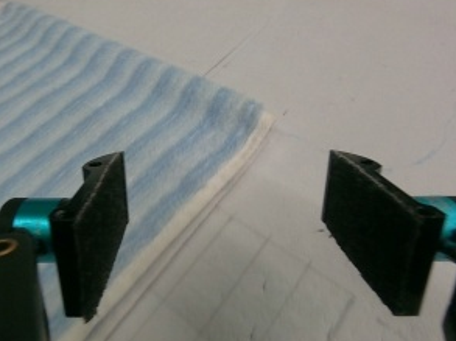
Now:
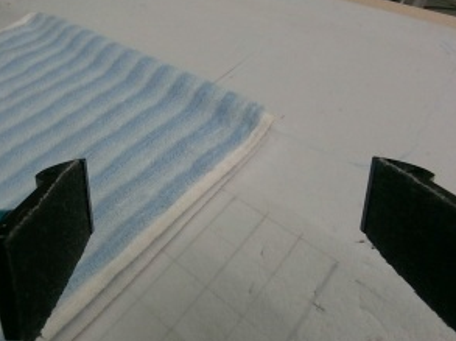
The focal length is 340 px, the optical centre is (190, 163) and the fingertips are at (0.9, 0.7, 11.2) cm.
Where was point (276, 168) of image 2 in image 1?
[278, 179]
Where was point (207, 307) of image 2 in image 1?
out of view
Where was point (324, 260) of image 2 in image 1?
[338, 294]
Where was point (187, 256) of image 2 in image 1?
[177, 294]
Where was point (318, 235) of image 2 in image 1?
[330, 262]
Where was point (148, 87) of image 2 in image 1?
[130, 87]
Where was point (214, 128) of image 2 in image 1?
[205, 132]
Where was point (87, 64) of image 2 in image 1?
[62, 62]
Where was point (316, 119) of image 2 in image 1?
[324, 113]
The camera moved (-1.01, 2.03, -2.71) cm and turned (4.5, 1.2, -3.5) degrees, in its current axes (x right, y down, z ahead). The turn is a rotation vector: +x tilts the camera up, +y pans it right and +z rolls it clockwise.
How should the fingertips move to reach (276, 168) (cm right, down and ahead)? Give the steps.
Same point in image 1: (278, 179)
Lens distortion: small
Without the rotation = (278, 179) rotated by (-4.5, -1.2, 3.5) degrees = (269, 211)
Parallax in y = 211 − 168 = 43 px
Pixels from centre = 211 − 163 = 48 px
Depth = (focal length × move down − pixels from centre × move ahead) / parallax = (340 × 2.03 − 48 × (-2.71)) / 43 = (690.2 − (-130.08)) / 43 = 820.28 / 43 = 19.1 cm
Right of the camera = (x − centre x) × depth / focal length = (276 − 190) × 19.1 / 340 = 4.8 cm
Down from the camera = (y − centre y) × depth / focal length = (168 − 163) × 19.1 / 340 = 0.3 cm
Offset = (right, down, depth) − fingertips = (4.8, 0.3, 19.1) − (0.9, 0.7, 11.2) = (3.9, -0.4, 7.9) cm
Between the fingers? no
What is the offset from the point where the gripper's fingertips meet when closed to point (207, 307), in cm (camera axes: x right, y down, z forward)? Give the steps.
Same point in image 1: out of view, so can't triangulate
Depth by eye ≈ 14.5 cm
Right of the camera = (x − centre x) × depth / focal length = (207 − 190) × 14.5 / 340 = 0.7 cm
Down from the camera = (y − centre y) × depth / focal length = (307 − 163) × 14.5 / 340 = 6.1 cm
Offset = (right, down, depth) − fingertips = (0.7, 6.1, 14.5) − (0.9, 0.7, 11.2) = (-0.2, 5.4, 3.3) cm
Between the fingers? no
